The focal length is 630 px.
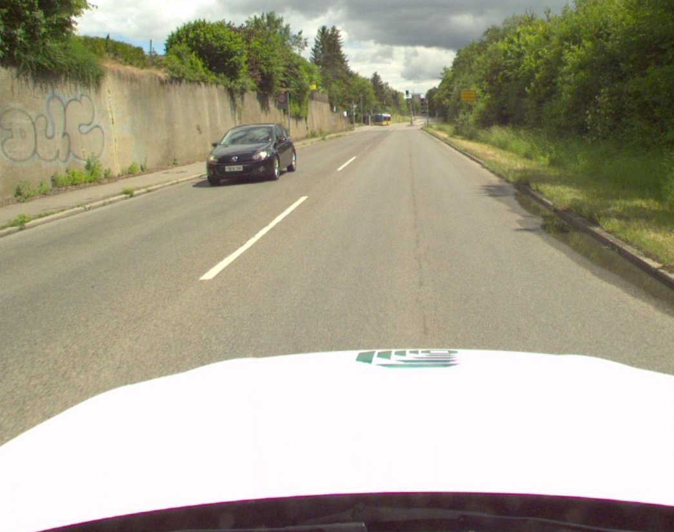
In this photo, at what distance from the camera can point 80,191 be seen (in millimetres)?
15667

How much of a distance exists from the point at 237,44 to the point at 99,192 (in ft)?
57.9

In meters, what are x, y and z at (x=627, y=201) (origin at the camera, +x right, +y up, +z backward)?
(4.67, 0.99, -9.69)

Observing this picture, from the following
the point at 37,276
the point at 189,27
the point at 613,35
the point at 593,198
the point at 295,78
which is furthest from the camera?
the point at 295,78

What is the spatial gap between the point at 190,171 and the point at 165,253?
1333cm

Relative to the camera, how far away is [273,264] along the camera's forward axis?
6.85m

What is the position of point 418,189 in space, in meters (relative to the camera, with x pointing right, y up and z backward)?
(1.69, 1.53, -12.66)

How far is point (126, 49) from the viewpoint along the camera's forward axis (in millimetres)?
21377

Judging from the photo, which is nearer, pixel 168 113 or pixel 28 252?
pixel 28 252

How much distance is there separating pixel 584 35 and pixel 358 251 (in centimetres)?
1811

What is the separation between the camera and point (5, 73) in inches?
545

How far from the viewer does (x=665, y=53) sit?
45.5 feet

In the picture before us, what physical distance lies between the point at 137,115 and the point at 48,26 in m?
5.81

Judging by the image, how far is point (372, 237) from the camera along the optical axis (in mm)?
8077

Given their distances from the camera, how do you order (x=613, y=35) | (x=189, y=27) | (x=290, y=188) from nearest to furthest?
(x=290, y=188), (x=613, y=35), (x=189, y=27)

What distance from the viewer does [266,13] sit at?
44642 mm

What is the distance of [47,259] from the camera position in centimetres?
799

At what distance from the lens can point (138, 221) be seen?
10642 mm

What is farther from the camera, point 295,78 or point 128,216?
point 295,78

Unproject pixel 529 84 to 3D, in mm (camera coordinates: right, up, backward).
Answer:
(9995, 9129, -30496)

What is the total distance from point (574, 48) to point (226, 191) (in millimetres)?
15780

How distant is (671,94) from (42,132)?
15.0 m
